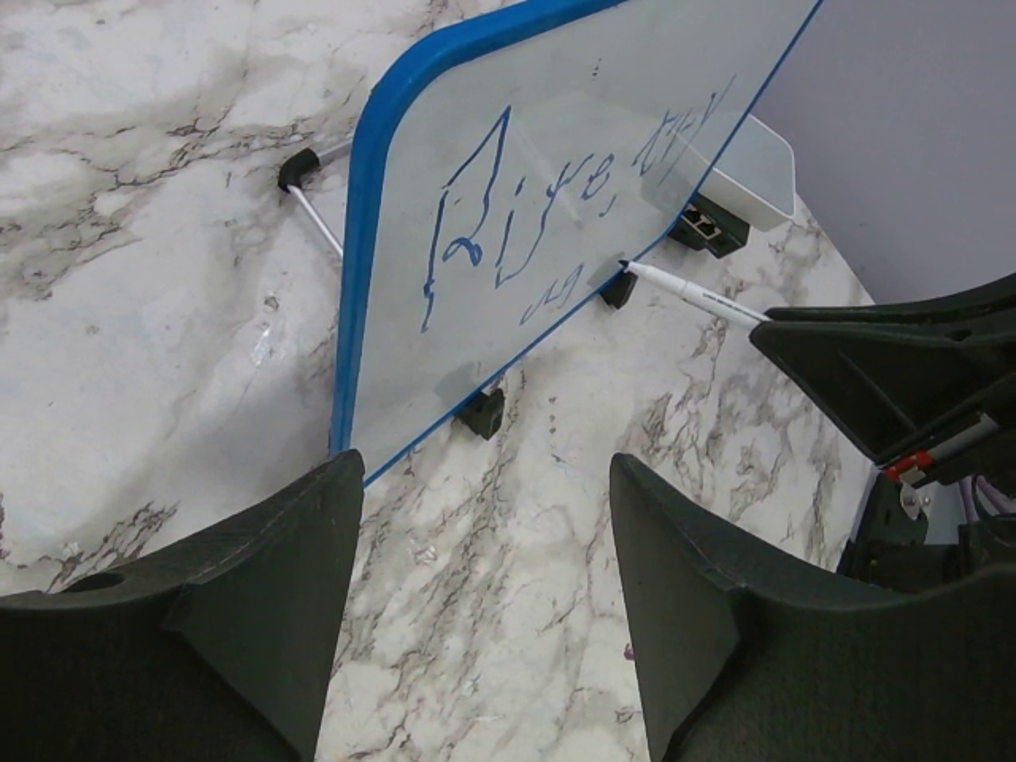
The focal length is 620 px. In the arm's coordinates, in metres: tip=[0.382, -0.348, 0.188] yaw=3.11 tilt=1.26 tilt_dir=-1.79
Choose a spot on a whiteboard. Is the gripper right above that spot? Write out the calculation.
Whiteboard: pixel (537, 142)
Where the gripper would land: (311, 532)
Gap right in the picture ≈ 0.007 m
Gap up in the picture ≈ 0.088 m
Picture right, in the arm's axes = (cos(yaw), sin(yaw)) = (cos(3.11), sin(3.11)) = (-1.000, 0.032)
Picture up, in the arm's axes = (-sin(yaw), cos(yaw)) = (-0.032, -1.000)
Move = gap right × picture right + gap up × picture up = 0.007 × (-1.000, 0.032) + 0.088 × (-0.032, -1.000) = (-0.010, -0.088) m
Target = tip + move = (0.382, -0.348) + (-0.010, -0.088) = (0.372, -0.436) m
Distance to move = √((-0.010)² + (-0.088)²) = 0.089 m
Lined up (within 0.02 m)? 0.089 ≥ 0.02, so no
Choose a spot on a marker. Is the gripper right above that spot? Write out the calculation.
Marker: pixel (707, 300)
Where the gripper would land: (311, 532)
Gap right in the picture ≈ 0.148 m
Gap up in the picture ≈ 0.107 m
Picture right, in the arm's axes = (cos(yaw), sin(yaw)) = (cos(3.11), sin(3.11)) = (-1.000, 0.032)
Picture up, in the arm's axes = (-sin(yaw), cos(yaw)) = (-0.032, -1.000)
Move = gap right × picture right + gap up × picture up = 0.148 × (-1.000, 0.032) + 0.107 × (-0.032, -1.000) = (-0.151, -0.102) m
Target = tip + move = (0.382, -0.348) + (-0.151, -0.102) = (0.231, -0.450) m
Distance to move = √((-0.151)² + (-0.102)²) = 0.182 m
Lined up (within 0.02 m)? 0.182 ≥ 0.02, so no
